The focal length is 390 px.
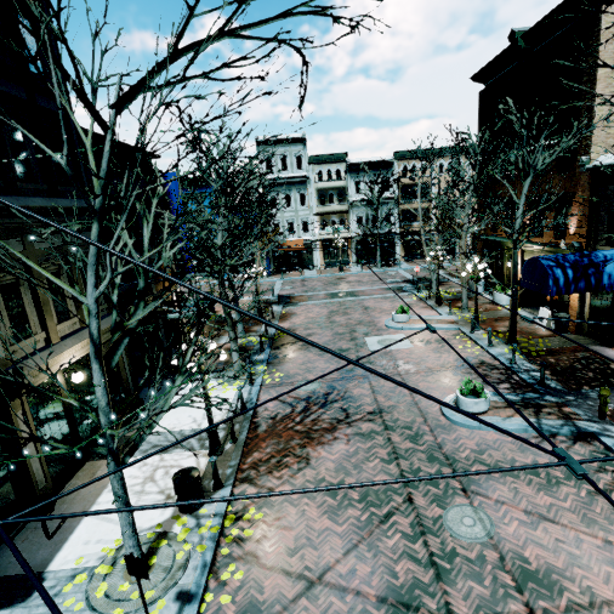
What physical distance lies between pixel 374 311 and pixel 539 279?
40.2 ft

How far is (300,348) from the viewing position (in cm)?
1970

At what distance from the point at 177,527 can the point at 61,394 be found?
503 centimetres

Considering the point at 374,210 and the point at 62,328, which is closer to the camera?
the point at 62,328

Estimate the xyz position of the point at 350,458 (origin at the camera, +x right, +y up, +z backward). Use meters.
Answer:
(1.23, -4.20, -10.70)

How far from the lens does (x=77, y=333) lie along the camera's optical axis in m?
11.5

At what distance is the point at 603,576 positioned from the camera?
657 cm

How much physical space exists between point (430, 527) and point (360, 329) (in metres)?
14.1

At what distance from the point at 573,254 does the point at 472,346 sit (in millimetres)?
5787

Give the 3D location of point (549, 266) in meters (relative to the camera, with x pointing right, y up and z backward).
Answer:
(8.58, 1.43, -13.24)

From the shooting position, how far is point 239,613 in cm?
686

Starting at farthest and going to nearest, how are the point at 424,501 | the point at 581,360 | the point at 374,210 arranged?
1. the point at 374,210
2. the point at 581,360
3. the point at 424,501

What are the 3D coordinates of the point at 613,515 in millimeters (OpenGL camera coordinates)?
(6479, -4392, -7783)

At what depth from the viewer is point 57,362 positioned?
10659mm

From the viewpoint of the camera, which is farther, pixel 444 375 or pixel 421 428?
pixel 444 375

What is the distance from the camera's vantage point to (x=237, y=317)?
21.5 m

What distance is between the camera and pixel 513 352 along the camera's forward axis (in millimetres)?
14905

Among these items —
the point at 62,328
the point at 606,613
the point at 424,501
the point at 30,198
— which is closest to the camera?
the point at 606,613

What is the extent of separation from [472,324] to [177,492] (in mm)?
15214

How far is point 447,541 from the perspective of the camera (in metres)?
7.69

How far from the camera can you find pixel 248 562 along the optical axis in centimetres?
785

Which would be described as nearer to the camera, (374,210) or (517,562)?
(517,562)

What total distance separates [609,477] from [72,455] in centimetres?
1398
